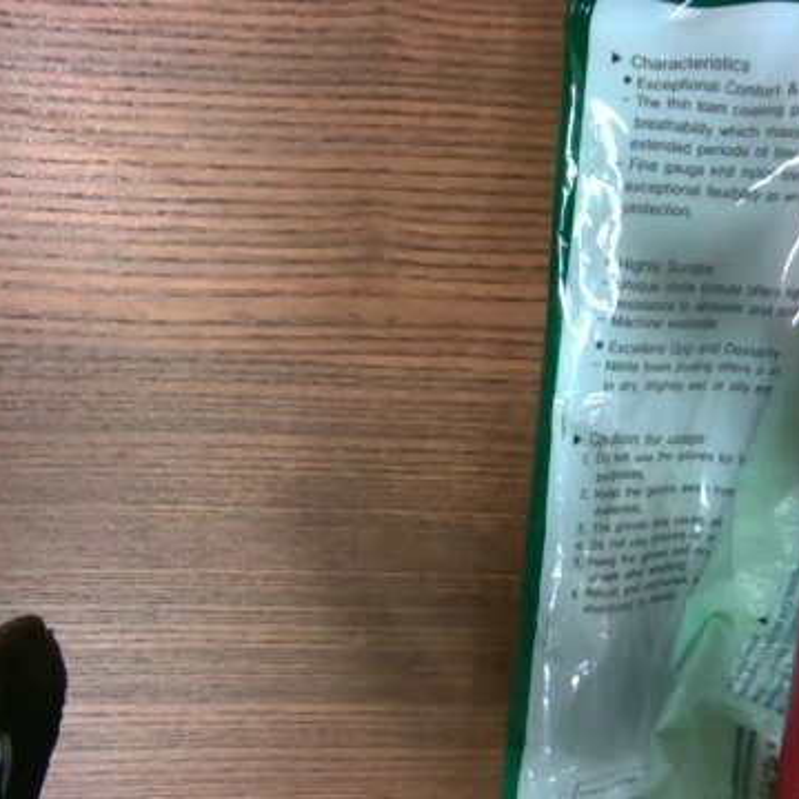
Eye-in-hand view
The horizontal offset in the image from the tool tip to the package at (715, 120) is five centimetres right.
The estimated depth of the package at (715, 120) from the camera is twelve centimetres.
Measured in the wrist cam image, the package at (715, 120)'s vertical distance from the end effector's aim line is six centimetres up.
